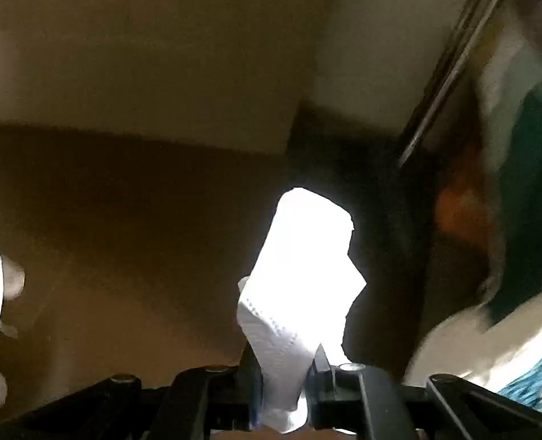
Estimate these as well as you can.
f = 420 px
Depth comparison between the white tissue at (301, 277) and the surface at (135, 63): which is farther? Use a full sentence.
In terms of distance to the camera, between the white tissue at (301, 277) and the surface at (135, 63) the larger belongs to the surface at (135, 63).
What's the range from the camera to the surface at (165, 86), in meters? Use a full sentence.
In camera coordinates, the surface at (165, 86) has a depth of 0.675 meters.
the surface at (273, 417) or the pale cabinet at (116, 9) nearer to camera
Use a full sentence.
Between the surface at (273, 417) and the pale cabinet at (116, 9), the one more in the foreground is the surface at (273, 417).
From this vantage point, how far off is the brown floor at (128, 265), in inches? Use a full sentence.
From the lens, the brown floor at (128, 265) is about 24.1 inches away.
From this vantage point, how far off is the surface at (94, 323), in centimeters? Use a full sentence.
The range from the camera to the surface at (94, 323) is 54.5 centimeters.
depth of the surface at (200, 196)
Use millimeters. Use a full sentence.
From the viewpoint of this photo, the surface at (200, 196) is 720 millimeters away.
